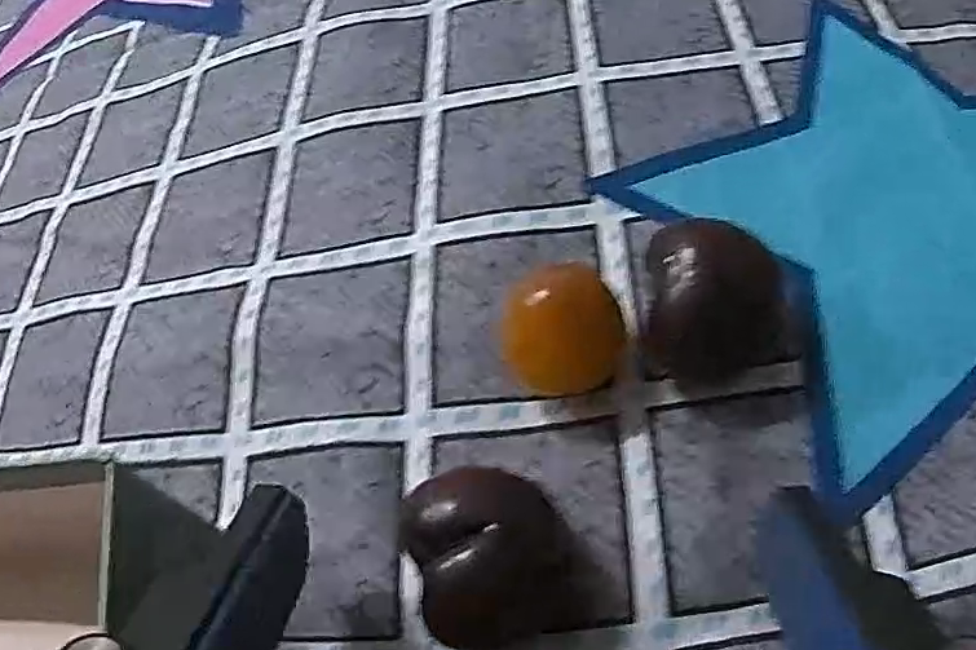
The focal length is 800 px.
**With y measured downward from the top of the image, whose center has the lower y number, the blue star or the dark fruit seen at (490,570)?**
the blue star

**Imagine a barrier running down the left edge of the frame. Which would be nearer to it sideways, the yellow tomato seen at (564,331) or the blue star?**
the yellow tomato

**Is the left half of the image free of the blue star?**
yes

